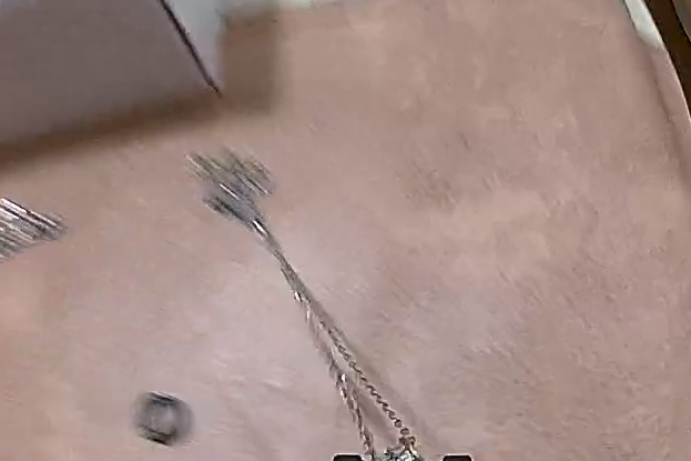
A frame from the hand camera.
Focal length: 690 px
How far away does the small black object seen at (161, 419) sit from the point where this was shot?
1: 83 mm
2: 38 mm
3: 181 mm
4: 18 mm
3: 181 mm

